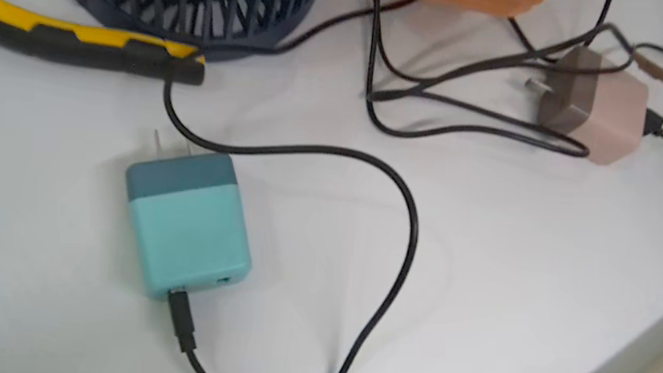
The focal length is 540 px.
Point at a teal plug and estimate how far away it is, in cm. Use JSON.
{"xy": [185, 196], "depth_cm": 20.2}
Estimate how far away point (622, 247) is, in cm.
27.9
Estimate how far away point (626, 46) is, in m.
0.316
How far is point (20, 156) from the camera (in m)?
0.219
